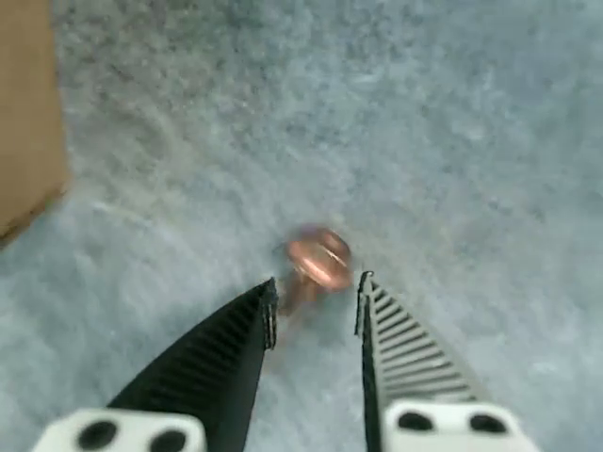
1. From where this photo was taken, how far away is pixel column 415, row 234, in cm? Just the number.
13.4
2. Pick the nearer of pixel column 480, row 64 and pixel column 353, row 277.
pixel column 480, row 64
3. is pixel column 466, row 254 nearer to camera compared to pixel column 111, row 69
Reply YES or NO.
NO
